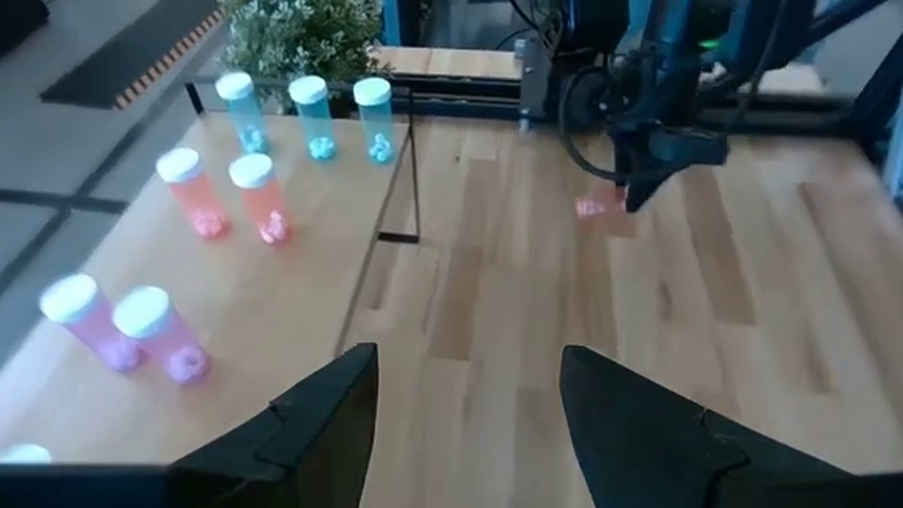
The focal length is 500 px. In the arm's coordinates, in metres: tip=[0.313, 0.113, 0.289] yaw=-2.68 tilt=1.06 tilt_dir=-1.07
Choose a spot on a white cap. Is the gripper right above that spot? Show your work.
White cap: at (144, 309)
Going straight down, the gripper lands: below the image
Error right in the image ≈ -0.158 m
Error up in the image ≈ 0.090 m
Image right, in the arm's axes = (cos(yaw), sin(yaw)) = (cos(-2.68), sin(-2.68)) = (-0.895, -0.445)
Image up, in the arm's axes = (-sin(yaw), cos(yaw)) = (0.445, -0.895)
Move = error right · image right + error up · image up = -0.158 · (-0.895, -0.445) + 0.090 · (0.445, -0.895) = (0.181, -0.010) m
New position = tip + move = (0.313, 0.113) + (0.181, -0.010) = (0.494, 0.103) m
Distance to move = √(0.181² + (-0.010)²) = 0.181 m
Lined up (within 0.02 m)? 0.181 ≥ 0.02, so no
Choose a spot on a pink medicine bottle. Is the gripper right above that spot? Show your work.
Pink medicine bottle: at (178, 164)
Going straight down, the gripper lands: below the image
Error right in the image ≈ -0.180 m
Error up in the image ≈ 0.204 m
Image right, in the arm's axes = (cos(yaw), sin(yaw)) = (cos(-2.68), sin(-2.68)) = (-0.895, -0.445)
Image up, in the arm's axes = (-sin(yaw), cos(yaw)) = (0.445, -0.895)
Move = error right · image right + error up · image up = -0.180 · (-0.895, -0.445) + 0.204 · (0.445, -0.895) = (0.252, -0.102) m
New position = tip + move = (0.313, 0.113) + (0.252, -0.102) = (0.565, 0.011) m
Distance to move = √(0.252² + (-0.102)²) = 0.272 m
Lined up (within 0.02 m)? 0.272 ≥ 0.02, so no
